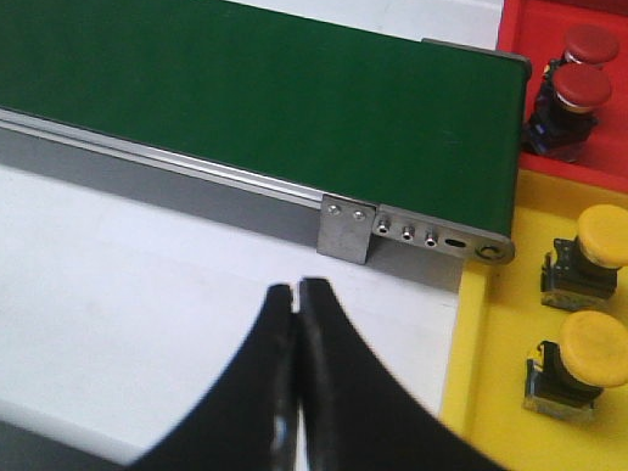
Operator: Estimate the distance between the camera and the red button located at [590, 44]. No need to be exact. Tell me briefly.
Robot: Its depth is about 42 centimeters.
Operator: Say which is nearer to the lens: the bare green belt or the yellow cap located at [598, 349]. Tell me briefly.
Robot: The yellow cap is in front.
Operator: Before the grasp: does the red button located at [590, 44] fit within a 2 centimeters grip aperture? True or false?
Robot: False
